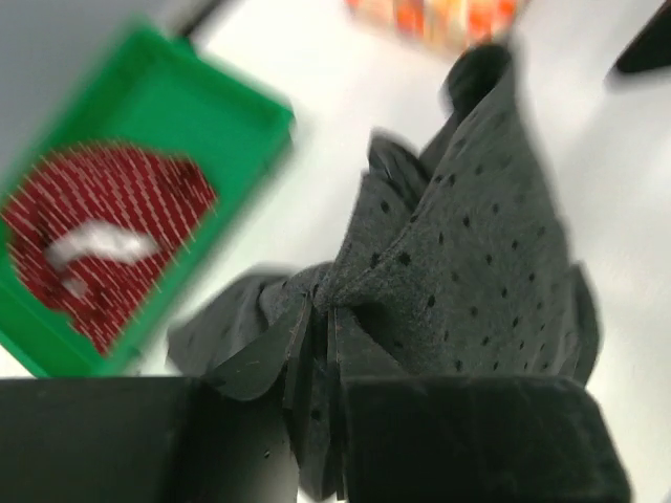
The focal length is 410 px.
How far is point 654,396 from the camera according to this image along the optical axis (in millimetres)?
377

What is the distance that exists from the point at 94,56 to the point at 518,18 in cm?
50.1

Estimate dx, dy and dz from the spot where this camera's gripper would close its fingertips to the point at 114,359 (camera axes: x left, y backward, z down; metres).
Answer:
(0.214, -0.250, 0.084)

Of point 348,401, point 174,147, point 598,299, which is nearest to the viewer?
point 348,401

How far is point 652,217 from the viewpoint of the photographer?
41.2cm

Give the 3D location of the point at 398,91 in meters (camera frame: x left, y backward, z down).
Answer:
(-0.072, -0.483, -0.196)

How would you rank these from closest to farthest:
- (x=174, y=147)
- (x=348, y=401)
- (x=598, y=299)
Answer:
(x=348, y=401), (x=598, y=299), (x=174, y=147)

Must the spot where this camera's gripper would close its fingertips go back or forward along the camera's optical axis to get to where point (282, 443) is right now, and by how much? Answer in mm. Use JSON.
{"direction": "back", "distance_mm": 83}

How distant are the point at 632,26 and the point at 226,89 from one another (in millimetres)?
465

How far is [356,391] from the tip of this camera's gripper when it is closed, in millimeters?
117

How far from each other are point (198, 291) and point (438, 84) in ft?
1.20

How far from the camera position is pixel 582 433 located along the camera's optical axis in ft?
0.10

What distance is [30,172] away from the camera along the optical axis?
45.9 centimetres

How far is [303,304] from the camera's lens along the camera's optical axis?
129mm

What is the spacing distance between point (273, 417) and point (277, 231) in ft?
1.36

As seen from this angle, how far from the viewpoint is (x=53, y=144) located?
0.47 metres

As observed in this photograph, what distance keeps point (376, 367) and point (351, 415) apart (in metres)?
0.05

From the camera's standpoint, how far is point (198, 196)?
455 mm

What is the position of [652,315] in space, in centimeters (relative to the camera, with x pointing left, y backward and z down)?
(-30.4, -39.2, 5.7)

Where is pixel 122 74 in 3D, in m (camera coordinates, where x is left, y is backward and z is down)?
(0.258, -0.485, -0.218)

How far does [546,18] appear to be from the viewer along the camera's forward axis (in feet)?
1.56

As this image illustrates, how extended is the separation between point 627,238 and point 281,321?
431 millimetres

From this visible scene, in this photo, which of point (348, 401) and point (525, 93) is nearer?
point (348, 401)

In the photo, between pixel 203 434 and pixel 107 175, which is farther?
pixel 107 175

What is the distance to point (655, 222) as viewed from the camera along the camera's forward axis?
41.0 centimetres

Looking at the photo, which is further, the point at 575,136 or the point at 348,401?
the point at 575,136

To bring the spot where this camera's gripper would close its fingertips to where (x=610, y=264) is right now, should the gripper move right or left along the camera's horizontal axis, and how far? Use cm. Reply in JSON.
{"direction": "right", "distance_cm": 27.9}
